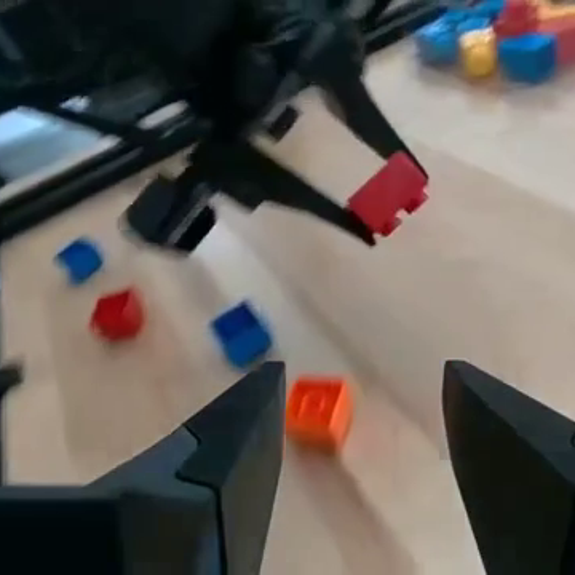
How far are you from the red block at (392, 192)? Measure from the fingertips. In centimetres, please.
14.5 cm

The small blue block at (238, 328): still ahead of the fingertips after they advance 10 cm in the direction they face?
yep

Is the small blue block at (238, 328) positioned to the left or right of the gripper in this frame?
left

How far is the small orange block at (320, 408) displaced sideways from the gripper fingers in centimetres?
left: 0.8 cm

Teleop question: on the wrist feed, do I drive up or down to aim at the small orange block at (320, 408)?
down

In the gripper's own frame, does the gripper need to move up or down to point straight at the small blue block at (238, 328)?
down

